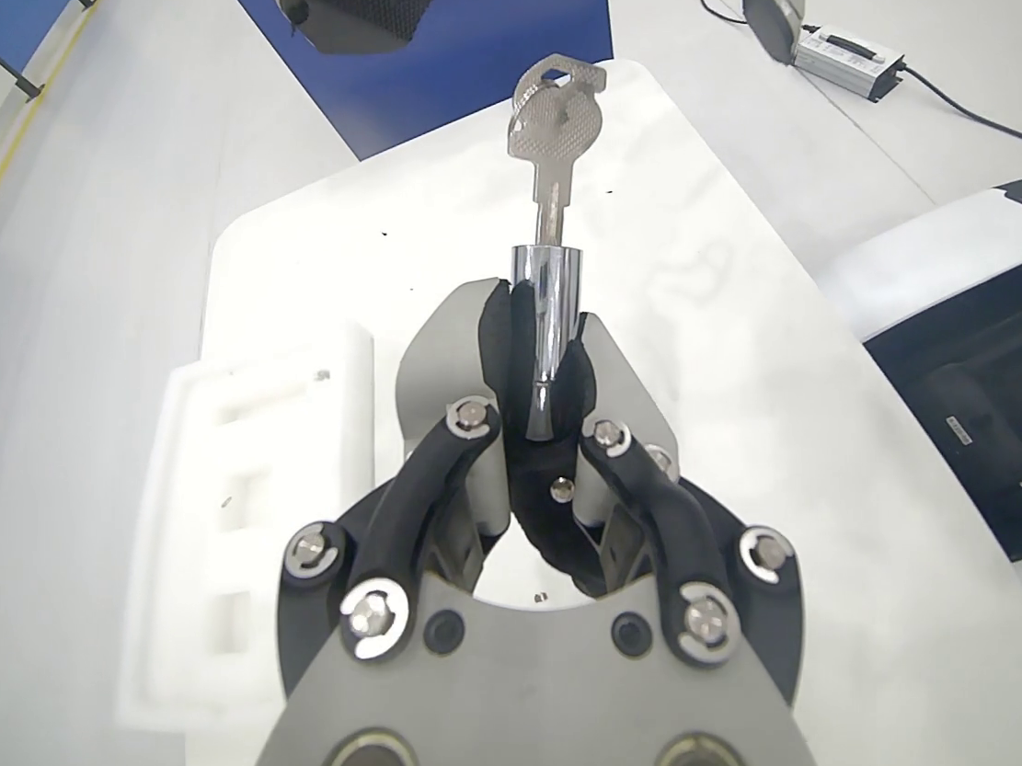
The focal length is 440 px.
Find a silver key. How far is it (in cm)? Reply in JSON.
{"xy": [555, 123], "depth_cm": 11.8}
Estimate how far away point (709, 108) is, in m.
1.304
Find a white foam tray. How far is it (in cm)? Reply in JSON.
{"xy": [190, 473], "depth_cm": 37.1}
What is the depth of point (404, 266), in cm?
47.1
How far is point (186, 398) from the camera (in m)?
0.409
